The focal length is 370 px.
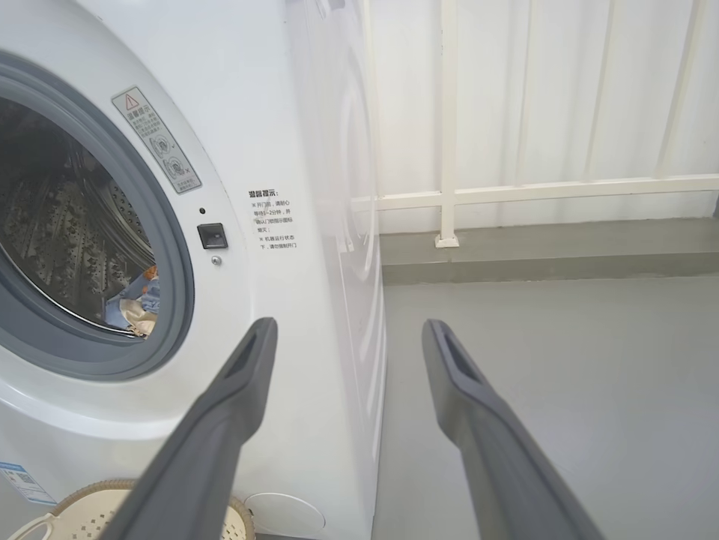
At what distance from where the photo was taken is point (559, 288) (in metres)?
0.952

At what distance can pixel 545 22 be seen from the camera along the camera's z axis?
83.9 cm

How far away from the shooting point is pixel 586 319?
0.846 meters

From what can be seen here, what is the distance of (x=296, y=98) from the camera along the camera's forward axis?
22.6cm

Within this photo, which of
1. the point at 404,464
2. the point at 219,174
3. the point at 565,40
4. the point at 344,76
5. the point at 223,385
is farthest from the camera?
the point at 565,40

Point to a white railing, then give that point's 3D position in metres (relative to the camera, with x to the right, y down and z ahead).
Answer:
[534,187], at (0.453, -0.213, 0.970)

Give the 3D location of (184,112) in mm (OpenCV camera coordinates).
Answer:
(-115, -103, 232)

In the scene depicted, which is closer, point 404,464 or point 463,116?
point 404,464

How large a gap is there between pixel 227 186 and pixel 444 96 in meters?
0.787

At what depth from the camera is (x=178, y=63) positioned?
0.219 m

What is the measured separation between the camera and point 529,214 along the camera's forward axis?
3.626 ft

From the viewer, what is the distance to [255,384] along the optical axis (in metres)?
0.079

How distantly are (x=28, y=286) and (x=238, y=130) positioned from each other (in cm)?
41.4

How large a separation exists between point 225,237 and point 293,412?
0.183 metres

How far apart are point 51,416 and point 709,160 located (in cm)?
144.9

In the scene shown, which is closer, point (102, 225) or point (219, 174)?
point (219, 174)

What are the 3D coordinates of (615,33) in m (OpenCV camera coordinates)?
(0.582, -0.537, 0.828)

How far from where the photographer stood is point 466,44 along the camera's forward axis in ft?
2.885
